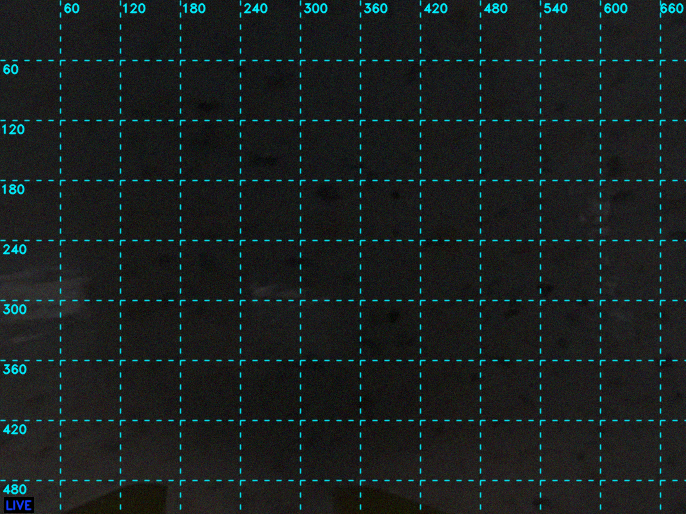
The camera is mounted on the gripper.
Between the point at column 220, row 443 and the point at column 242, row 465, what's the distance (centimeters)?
Around 0.5 cm.
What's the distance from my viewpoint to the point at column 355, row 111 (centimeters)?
Around 8.1 cm.
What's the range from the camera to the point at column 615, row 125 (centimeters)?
Around 8.3 cm.
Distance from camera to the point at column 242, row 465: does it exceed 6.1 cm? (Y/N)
Y.
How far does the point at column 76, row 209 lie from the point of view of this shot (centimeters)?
Around 8.5 cm.
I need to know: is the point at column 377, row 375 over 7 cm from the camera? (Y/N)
Y.
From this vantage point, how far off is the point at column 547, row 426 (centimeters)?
Around 10.2 cm.
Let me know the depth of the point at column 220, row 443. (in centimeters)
Around 10.2 cm.
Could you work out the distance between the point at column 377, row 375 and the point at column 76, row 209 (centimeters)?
Around 4.0 cm.
